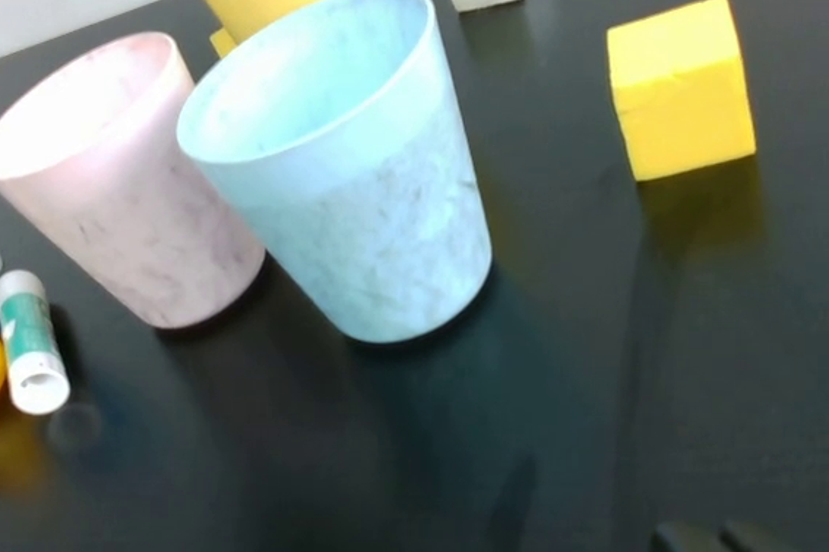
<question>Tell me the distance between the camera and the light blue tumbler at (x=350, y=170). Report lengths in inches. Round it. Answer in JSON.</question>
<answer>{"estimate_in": 8}</answer>
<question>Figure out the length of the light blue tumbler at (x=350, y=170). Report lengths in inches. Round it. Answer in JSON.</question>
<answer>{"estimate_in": 4}</answer>
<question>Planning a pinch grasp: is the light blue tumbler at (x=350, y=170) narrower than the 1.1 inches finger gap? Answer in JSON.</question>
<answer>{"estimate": false}</answer>
